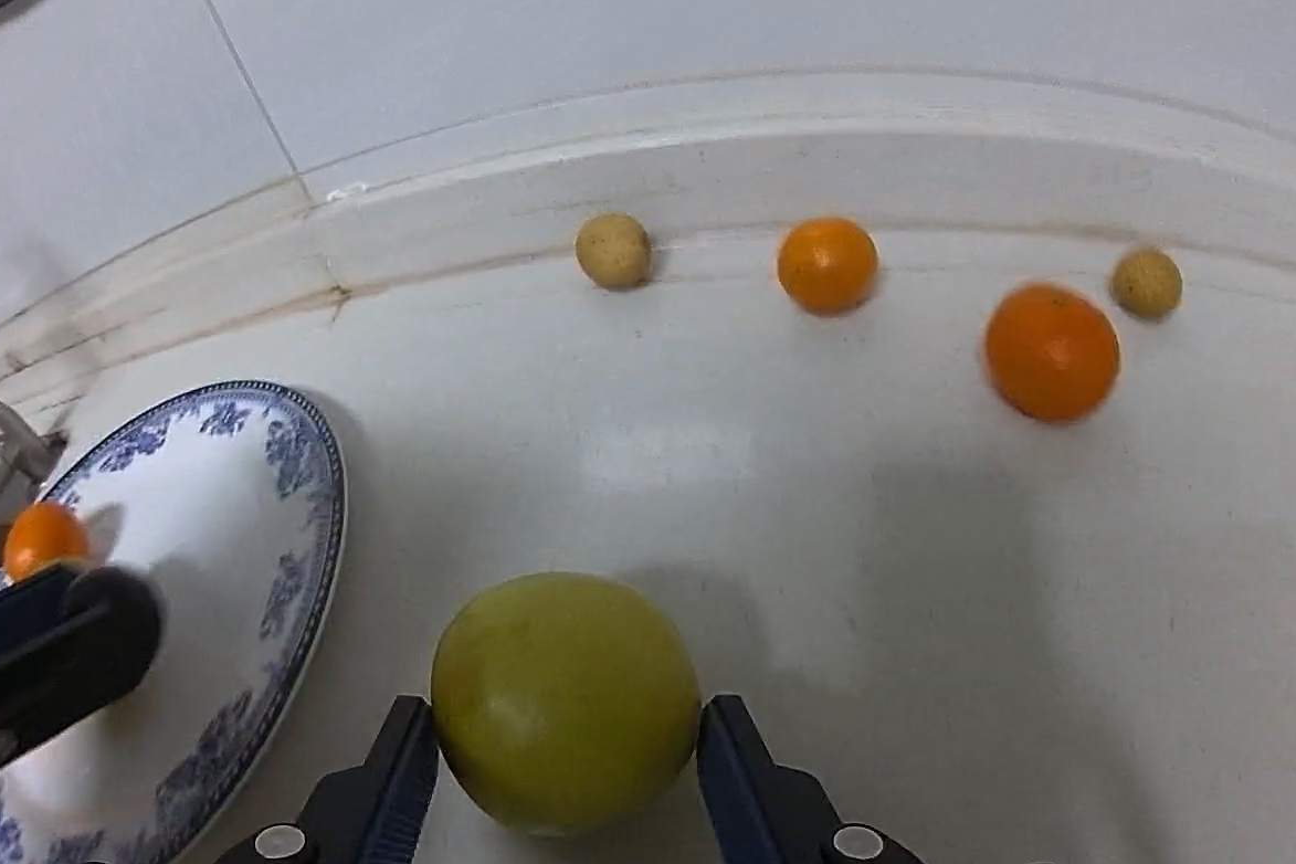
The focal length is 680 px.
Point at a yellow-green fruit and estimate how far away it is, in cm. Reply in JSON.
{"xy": [565, 684], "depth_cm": 10.2}
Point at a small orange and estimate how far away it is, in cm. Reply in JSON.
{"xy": [1050, 339], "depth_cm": 14.0}
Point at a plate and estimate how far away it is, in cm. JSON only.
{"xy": [214, 494], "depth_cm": 22.6}
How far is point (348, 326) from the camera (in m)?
0.28
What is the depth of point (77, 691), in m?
0.11
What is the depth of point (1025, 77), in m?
0.17
